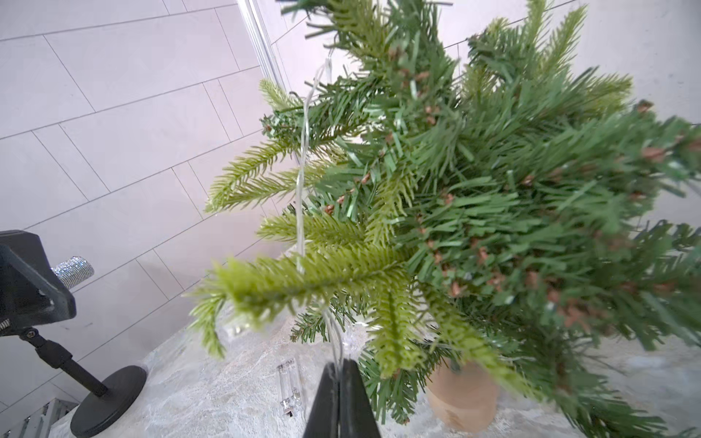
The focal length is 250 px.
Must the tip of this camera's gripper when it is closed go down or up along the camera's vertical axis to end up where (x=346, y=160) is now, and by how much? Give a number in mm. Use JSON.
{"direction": "up", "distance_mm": 86}

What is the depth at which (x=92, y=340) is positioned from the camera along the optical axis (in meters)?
0.521

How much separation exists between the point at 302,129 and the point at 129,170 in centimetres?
56.4

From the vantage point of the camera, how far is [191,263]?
0.618 m

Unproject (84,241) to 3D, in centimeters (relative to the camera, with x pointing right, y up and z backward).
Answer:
(-51.7, -2.2, -49.2)

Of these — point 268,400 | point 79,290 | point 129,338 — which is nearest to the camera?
point 268,400

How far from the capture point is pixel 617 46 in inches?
10.07

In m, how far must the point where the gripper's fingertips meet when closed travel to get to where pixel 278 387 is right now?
0.348

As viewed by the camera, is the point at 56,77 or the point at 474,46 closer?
the point at 474,46

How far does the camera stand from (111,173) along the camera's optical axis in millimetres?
502

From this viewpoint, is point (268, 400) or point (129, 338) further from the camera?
point (129, 338)

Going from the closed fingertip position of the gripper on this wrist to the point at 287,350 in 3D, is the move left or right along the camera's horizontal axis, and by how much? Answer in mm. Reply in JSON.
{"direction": "left", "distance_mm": 95}

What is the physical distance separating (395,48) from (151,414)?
0.587 metres

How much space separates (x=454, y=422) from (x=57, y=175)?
737mm

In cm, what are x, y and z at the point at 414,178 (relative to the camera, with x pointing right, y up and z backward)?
(3.2, 2.0, -10.7)

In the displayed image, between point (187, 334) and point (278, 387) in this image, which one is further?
point (187, 334)

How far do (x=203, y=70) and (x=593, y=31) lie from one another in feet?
2.232

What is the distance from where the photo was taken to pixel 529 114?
117 mm

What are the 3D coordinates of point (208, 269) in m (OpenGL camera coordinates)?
(-0.349, -0.099, -0.644)

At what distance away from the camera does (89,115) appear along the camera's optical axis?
47.1 cm

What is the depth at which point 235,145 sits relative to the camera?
63.7 cm

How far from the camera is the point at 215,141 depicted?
23.94 inches

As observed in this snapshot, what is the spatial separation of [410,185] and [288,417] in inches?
14.18

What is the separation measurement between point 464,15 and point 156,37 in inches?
23.26

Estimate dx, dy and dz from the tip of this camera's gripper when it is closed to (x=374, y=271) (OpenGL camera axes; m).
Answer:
(0.012, 0.035, -0.001)

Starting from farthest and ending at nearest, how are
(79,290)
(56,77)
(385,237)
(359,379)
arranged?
(79,290) > (56,77) > (385,237) > (359,379)

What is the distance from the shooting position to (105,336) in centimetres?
53.4
